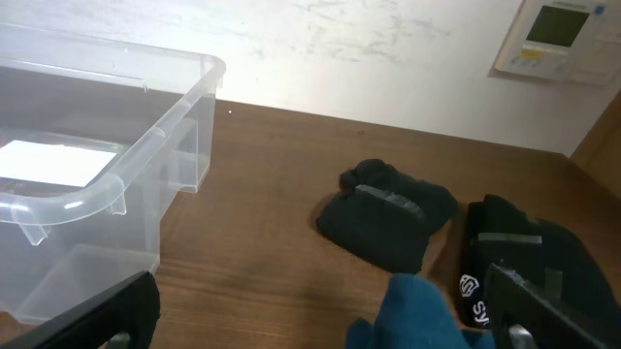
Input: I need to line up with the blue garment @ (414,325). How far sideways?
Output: right by 5.4 centimeters
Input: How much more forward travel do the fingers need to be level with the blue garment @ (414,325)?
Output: roughly 4.0 centimeters
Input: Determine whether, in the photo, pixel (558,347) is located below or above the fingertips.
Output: below
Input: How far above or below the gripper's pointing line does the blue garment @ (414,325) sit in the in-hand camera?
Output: down by 6.4 centimeters
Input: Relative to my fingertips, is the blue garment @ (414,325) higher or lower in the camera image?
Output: lower
